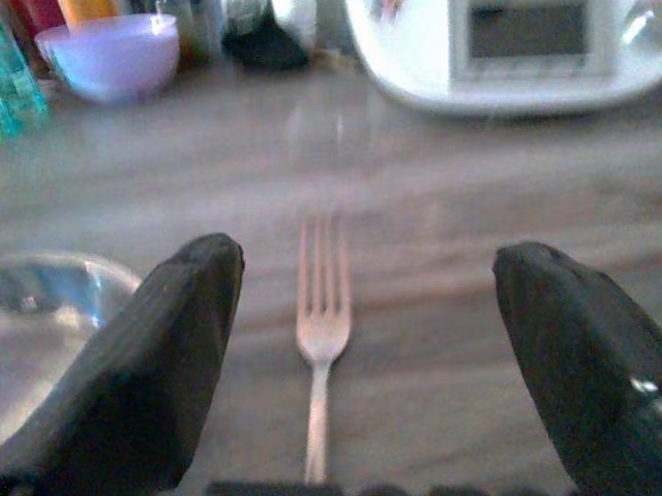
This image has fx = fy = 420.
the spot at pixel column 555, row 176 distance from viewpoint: 27.9 centimeters
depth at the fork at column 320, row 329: 18.0 centimeters
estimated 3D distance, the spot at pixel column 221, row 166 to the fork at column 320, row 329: 18.6 centimeters
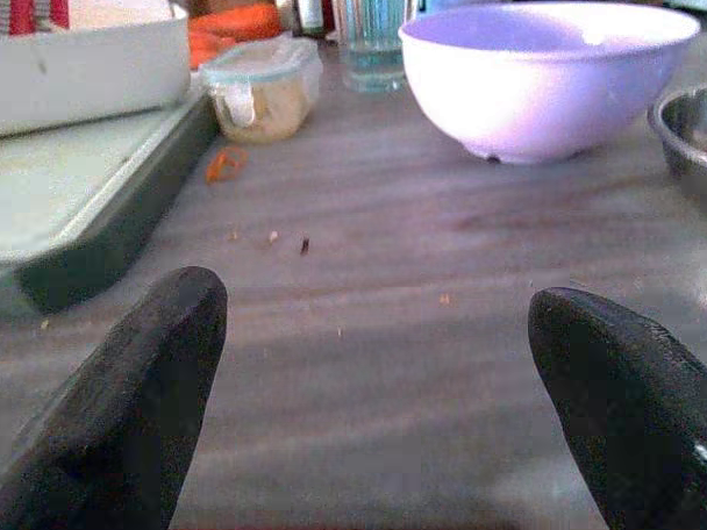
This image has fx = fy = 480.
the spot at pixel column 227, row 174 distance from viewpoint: 28.9 centimeters
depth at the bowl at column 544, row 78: 19.9 centimeters
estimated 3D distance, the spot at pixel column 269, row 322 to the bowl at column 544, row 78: 15.2 centimeters
